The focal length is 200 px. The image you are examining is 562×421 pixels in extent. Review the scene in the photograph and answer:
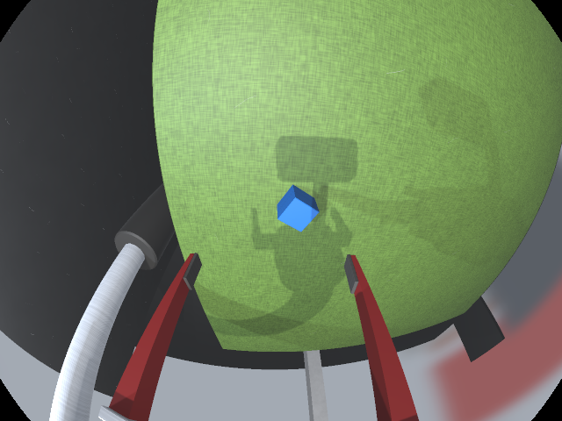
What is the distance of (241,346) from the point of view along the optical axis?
0.532 m

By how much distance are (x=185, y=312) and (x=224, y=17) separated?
8.159 ft

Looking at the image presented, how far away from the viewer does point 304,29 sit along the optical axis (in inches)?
5.83

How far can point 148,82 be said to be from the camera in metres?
0.541

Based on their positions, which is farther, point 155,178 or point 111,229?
point 155,178

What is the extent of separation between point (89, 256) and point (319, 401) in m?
1.612

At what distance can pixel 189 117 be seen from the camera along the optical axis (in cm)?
19.4

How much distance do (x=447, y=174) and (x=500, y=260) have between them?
611mm

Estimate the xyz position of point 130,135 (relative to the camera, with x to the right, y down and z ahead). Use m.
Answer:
(-0.499, -0.249, 0.514)

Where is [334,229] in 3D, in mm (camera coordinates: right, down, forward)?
(76, 27, 284)

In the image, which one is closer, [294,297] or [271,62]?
[271,62]

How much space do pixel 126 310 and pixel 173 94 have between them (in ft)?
2.265

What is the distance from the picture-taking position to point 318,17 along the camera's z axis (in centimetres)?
14.0

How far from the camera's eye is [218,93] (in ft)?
0.601

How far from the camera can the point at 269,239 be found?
0.291 m

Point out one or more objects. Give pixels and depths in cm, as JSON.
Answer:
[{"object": "cube", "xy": [297, 209], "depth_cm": 22.4}]

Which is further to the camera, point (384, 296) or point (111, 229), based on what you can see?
point (111, 229)

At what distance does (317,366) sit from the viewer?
1.250 metres
